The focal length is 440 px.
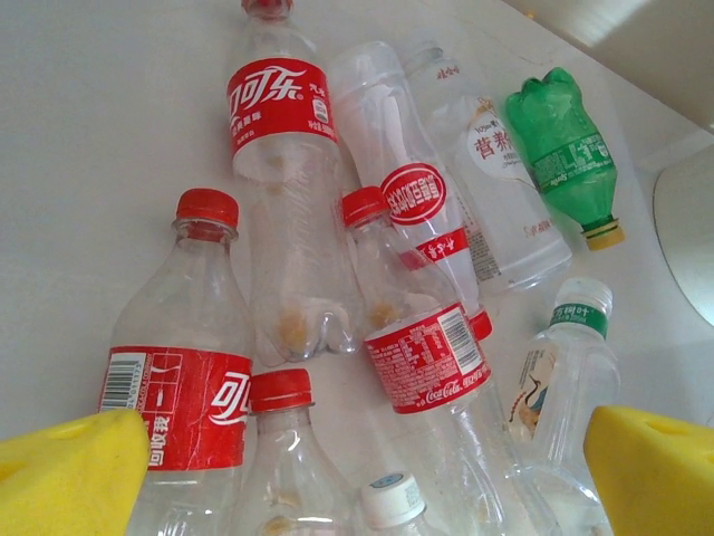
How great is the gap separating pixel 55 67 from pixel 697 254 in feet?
1.888

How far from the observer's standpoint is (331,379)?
264 mm

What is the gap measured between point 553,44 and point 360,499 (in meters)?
0.514

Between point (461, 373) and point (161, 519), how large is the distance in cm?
15.2

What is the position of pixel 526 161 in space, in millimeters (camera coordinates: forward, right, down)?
(401, 154, -97)

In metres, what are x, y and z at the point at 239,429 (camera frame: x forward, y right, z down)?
(0.185, -0.050, 0.068)

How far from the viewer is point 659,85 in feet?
1.924

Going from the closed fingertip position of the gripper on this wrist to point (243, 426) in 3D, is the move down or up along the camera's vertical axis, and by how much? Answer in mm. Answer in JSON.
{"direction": "down", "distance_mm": 34}

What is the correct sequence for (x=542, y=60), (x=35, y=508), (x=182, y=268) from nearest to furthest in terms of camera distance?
1. (x=35, y=508)
2. (x=182, y=268)
3. (x=542, y=60)

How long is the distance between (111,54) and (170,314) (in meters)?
0.173

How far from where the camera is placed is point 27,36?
23.5 cm

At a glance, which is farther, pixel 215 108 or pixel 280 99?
pixel 215 108

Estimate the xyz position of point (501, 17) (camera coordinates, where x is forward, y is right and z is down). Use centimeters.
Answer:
(46.1, 15.2, -26.5)

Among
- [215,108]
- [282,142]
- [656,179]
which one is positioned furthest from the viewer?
[656,179]

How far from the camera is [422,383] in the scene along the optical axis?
0.234 m

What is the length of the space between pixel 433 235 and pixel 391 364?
0.281ft

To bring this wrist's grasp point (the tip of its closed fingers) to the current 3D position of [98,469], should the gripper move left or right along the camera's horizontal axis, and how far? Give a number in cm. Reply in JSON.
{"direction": "left", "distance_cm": 4.9}

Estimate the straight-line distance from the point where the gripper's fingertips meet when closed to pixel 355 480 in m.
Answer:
0.183

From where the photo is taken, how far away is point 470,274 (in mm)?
289

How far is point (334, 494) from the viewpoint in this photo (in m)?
0.201

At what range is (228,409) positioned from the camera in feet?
0.587

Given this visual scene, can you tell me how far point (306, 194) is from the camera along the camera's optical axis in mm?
227

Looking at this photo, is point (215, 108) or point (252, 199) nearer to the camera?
point (252, 199)

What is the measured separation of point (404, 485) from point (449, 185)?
0.176m

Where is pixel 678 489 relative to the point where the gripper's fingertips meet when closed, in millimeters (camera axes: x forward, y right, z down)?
(-26, 48, -1)

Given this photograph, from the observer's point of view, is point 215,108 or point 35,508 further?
point 215,108

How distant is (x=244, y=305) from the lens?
0.213m
